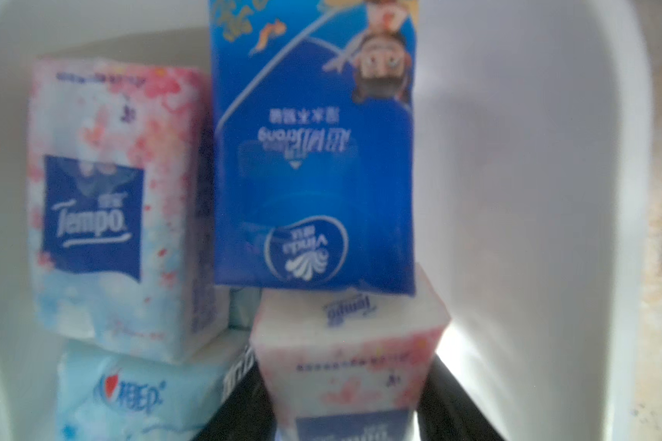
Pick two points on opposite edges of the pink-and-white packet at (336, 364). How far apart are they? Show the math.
True size ≈ 4.4 cm
Edge pixels: (262, 376), (435, 350)
Apparent size = √((435 − 262)² + (376 − 350)²) = 175 px
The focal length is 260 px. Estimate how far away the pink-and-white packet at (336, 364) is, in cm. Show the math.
Distance = focal length × true size / apparent size = 260 × 4.4 / 175 = 6.5 cm
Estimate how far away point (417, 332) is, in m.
0.063
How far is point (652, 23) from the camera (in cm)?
10.2
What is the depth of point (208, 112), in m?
0.070
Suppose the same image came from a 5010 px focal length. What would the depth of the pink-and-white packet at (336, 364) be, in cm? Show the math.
Distance = focal length × true size / apparent size = 5010 × 4.4 / 175 = 126.0 cm
